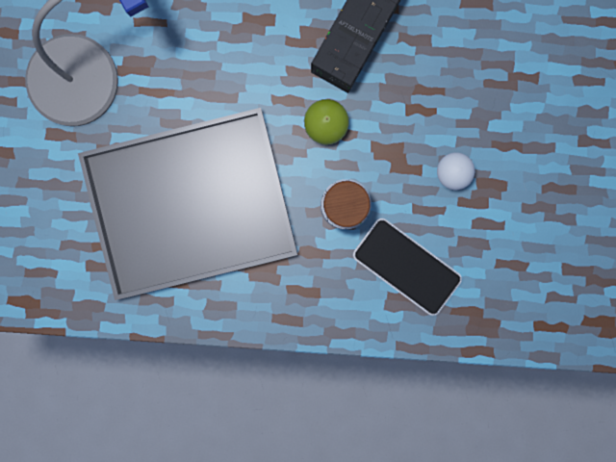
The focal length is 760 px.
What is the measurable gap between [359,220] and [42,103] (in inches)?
19.97

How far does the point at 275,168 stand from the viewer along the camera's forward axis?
1.131 meters

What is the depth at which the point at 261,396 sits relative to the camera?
2057mm

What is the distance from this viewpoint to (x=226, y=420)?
205.7cm

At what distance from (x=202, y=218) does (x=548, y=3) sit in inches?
24.28

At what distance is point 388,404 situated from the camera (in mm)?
2057

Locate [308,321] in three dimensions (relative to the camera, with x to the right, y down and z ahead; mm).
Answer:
(1, 138, 1159)

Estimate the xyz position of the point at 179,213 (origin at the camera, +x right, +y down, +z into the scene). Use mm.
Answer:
(-195, -27, 1155)

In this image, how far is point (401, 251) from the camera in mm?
1150

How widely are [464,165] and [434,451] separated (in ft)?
3.886

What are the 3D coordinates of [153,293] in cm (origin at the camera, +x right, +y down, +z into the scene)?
(-23.5, 9.4, 115.9)

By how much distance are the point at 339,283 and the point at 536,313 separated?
0.304 metres

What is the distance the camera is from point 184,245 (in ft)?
3.790

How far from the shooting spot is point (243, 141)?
3.785ft

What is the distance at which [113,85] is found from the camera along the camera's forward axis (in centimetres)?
113.9

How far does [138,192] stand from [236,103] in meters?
0.200

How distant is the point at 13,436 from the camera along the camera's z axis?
2058mm

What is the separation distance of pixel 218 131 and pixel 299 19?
210mm
